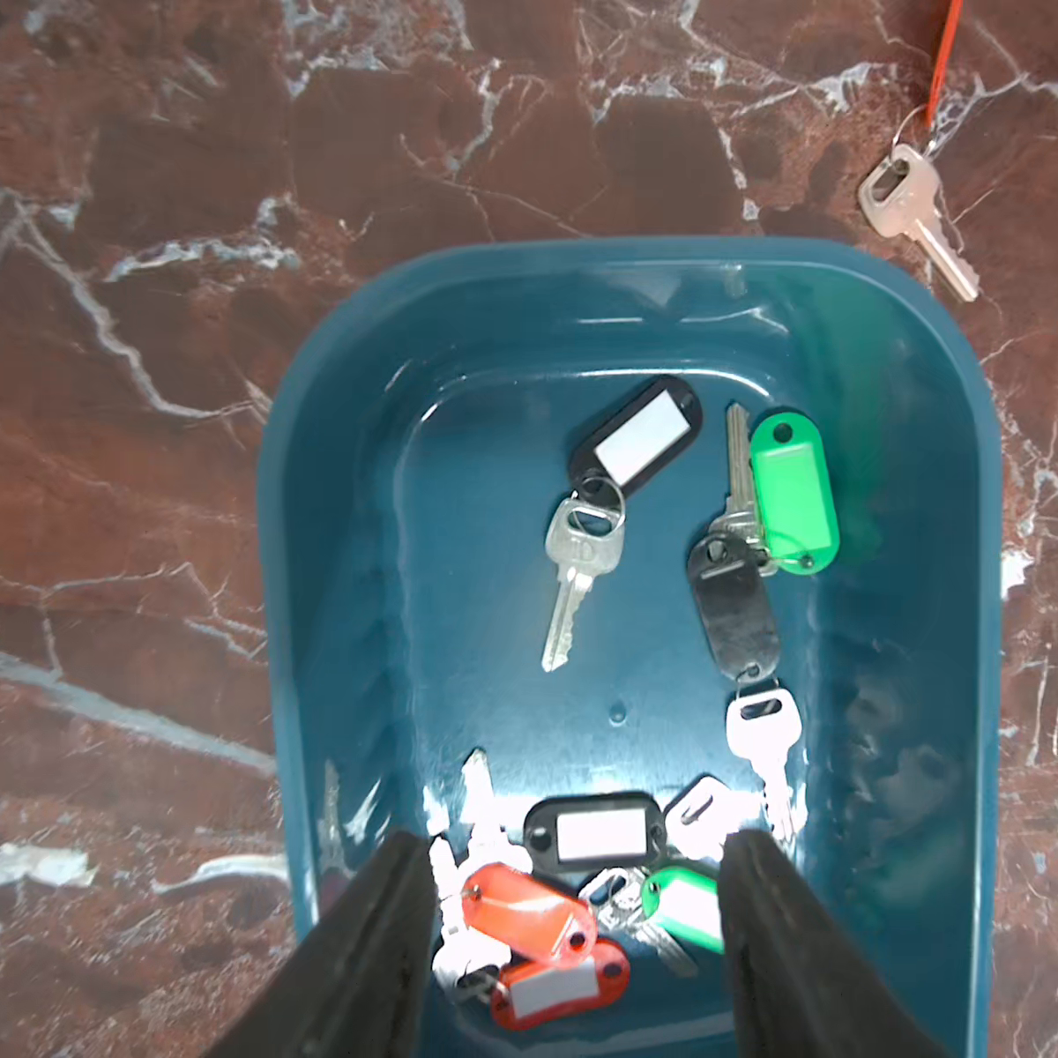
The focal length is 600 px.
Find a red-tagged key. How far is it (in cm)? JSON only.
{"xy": [546, 923], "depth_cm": 19.9}
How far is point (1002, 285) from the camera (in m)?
0.20
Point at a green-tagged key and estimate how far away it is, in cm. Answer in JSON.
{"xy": [786, 450], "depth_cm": 19.3}
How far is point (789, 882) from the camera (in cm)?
7.9
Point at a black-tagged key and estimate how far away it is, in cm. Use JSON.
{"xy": [722, 575], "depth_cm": 19.5}
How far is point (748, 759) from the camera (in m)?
0.21
